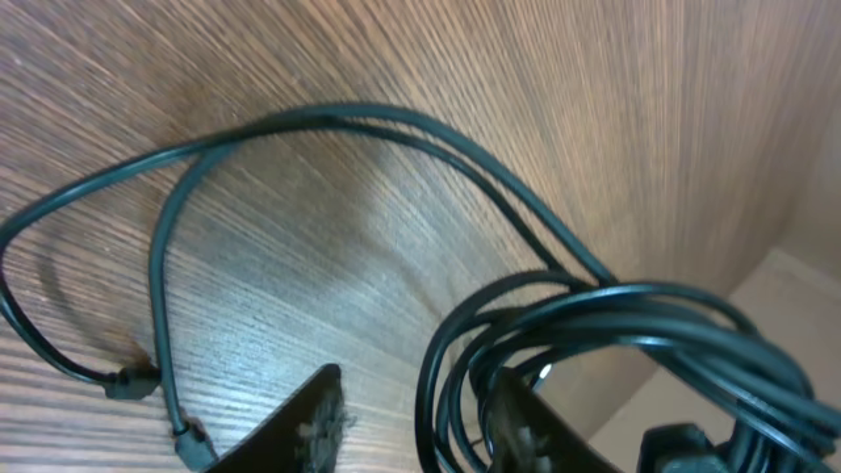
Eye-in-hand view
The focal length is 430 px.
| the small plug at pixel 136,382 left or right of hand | left |
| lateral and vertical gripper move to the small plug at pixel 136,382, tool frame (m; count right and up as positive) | [-0.100, -0.040] |
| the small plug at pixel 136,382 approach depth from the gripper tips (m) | 0.040 |
